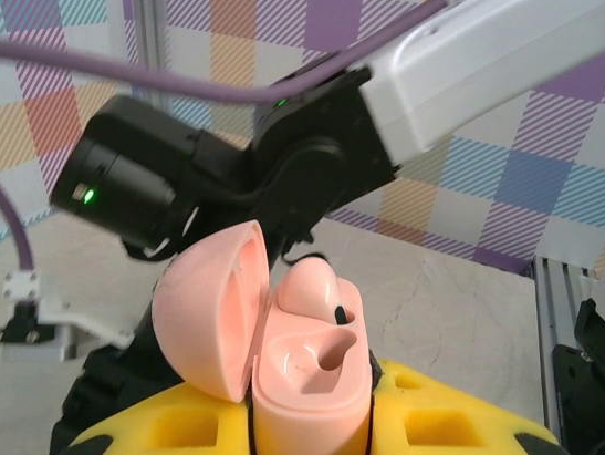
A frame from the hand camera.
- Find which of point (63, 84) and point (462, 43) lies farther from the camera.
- Point (63, 84)
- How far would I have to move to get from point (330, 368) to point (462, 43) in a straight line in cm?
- ~17 centimeters
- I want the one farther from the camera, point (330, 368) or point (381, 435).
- Point (330, 368)
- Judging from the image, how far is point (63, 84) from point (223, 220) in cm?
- ~59 centimeters
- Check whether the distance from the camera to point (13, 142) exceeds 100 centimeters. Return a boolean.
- False
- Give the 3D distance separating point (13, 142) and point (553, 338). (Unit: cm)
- ~78 centimeters
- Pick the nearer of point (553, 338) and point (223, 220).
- Point (223, 220)
